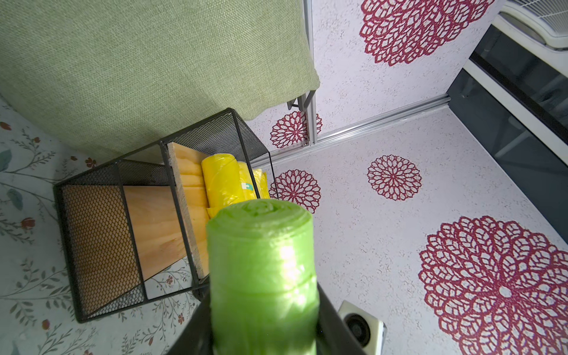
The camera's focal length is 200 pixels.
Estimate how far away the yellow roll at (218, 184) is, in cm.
25.7
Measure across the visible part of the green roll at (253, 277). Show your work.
Real size: about 3.8 cm
Edge pixels: (210, 280), (315, 275)
Size in pixels = sqrt((315 - 210)^2 + (280 - 275)^2) = 105 px
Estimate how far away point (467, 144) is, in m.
0.70
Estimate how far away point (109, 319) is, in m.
0.27
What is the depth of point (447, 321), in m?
0.53
